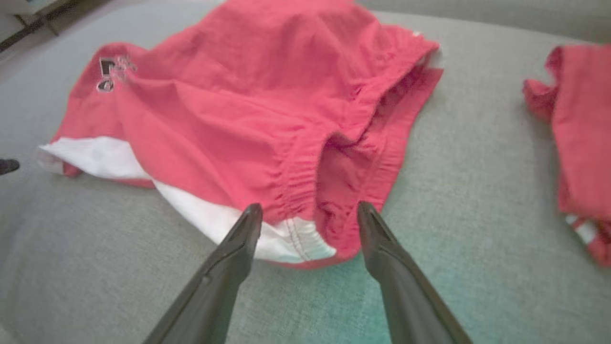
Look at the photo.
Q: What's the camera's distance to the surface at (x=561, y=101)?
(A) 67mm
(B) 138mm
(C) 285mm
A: (B)
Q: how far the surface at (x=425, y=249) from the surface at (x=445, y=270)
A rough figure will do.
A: 14mm
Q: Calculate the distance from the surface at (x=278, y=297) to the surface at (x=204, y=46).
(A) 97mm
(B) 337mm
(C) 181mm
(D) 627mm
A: (C)
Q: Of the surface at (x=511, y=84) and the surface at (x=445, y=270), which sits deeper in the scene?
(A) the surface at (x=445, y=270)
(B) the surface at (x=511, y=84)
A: (B)
